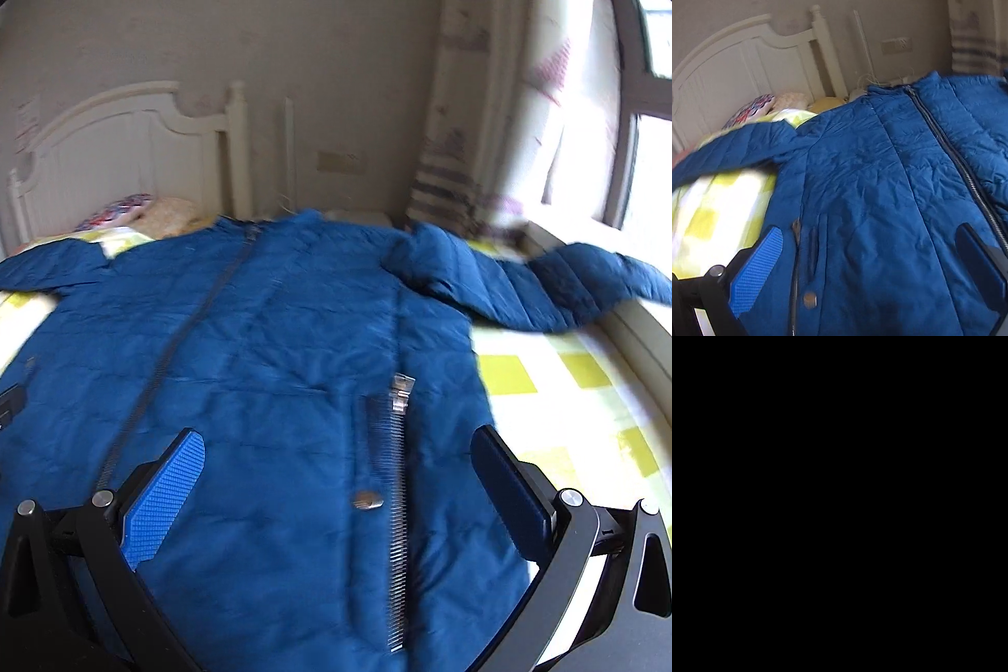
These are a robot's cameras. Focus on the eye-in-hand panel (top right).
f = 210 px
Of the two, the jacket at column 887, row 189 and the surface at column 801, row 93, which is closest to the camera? jacket at column 887, row 189
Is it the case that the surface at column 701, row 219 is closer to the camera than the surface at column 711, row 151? Yes.
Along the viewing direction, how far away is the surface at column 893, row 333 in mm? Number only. 105
